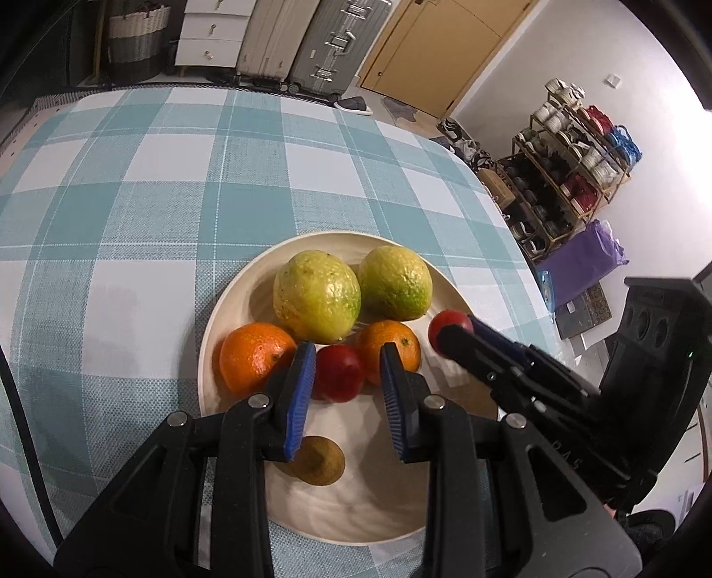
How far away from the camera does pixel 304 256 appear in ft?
0.437

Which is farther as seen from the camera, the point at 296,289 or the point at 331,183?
the point at 331,183

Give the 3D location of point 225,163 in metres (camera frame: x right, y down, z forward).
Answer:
(-0.106, -0.098, 0.202)

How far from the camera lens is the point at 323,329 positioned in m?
0.129

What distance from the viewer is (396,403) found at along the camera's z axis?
8.7cm

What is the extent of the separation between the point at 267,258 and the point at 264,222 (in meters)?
0.055

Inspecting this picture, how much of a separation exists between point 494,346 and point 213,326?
0.501ft

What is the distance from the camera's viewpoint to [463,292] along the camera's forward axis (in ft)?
0.814

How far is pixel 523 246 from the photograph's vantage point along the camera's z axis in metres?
1.338

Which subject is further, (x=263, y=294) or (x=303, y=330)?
(x=263, y=294)

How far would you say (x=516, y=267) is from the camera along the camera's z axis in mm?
330

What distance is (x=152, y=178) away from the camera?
0.537ft

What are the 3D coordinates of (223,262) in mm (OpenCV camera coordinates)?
(-80, -10, 161)

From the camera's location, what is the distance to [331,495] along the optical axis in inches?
4.45

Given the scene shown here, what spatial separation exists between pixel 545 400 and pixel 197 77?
1776 millimetres

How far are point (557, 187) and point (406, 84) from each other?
5.068 ft

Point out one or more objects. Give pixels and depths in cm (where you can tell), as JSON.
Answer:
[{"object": "red tomato", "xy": [339, 373], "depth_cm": 12.7}, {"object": "shoe rack", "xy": [574, 164]}, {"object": "cream plate", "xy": [231, 307], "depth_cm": 13.0}, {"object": "small brown fruit", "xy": [321, 460], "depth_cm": 10.3}]

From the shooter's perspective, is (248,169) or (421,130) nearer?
(248,169)
